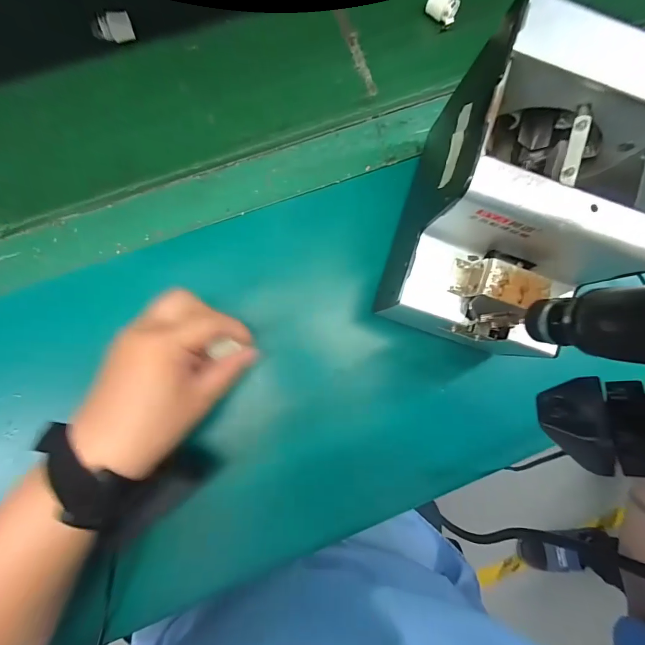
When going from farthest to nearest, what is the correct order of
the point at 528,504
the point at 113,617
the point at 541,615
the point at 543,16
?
1. the point at 541,615
2. the point at 528,504
3. the point at 113,617
4. the point at 543,16

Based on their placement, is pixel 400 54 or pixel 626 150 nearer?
pixel 626 150

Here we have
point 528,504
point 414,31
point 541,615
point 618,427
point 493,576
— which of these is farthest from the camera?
point 493,576

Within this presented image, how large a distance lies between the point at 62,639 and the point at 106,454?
0.173m

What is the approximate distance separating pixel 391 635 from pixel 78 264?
0.372 m

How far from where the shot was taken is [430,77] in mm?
361

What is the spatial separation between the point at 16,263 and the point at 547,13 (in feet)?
1.385

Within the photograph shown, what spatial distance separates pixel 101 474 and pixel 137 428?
2.9cm

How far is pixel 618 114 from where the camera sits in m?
0.224

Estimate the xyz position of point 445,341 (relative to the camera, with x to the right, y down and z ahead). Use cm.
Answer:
(12.2, 1.9, 35.4)

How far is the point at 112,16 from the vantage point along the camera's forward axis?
33.1cm

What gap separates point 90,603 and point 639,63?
1.647ft

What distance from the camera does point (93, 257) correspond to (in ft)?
1.045

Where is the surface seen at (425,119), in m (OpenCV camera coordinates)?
(0.101, -0.199, 0.354)

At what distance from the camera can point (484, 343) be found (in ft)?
1.104

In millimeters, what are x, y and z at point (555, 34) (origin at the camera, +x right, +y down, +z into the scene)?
(129, -159, 202)

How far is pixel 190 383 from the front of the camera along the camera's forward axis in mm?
226

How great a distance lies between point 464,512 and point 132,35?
829mm

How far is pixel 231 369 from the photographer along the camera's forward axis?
10.10 inches

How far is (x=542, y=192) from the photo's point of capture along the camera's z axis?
0.196 metres

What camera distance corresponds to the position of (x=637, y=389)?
0.559 feet

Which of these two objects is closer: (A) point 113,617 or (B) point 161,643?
(A) point 113,617

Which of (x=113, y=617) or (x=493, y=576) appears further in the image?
(x=493, y=576)
